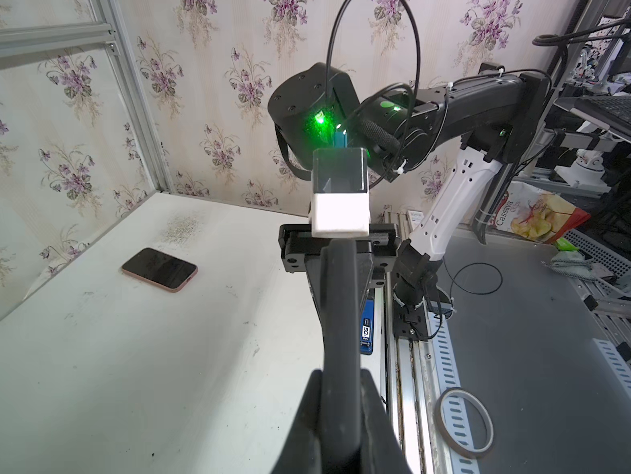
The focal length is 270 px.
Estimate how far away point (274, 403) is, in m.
0.444
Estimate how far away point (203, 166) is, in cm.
86.8
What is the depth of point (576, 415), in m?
0.479
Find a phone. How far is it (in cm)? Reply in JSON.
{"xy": [152, 266], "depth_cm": 61.7}
